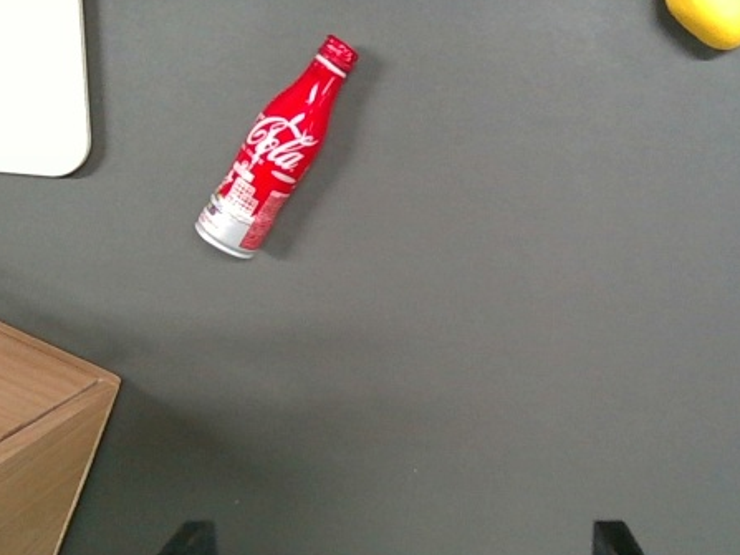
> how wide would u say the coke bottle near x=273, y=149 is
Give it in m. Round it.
approx. 0.05 m
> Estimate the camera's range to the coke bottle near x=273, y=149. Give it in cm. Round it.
approx. 48 cm
